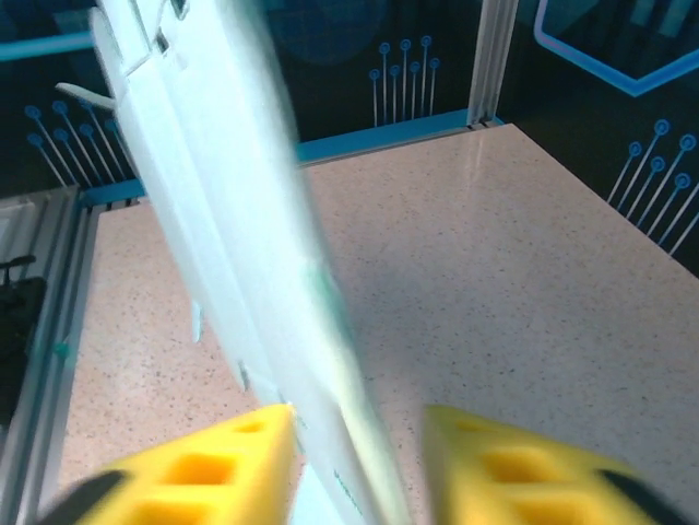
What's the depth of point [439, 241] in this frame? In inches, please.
~22.1 in
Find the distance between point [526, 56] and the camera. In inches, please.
~27.0 in
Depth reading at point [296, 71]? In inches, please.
~26.8 in
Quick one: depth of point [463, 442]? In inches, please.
~2.8 in
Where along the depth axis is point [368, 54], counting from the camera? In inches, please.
~27.4 in
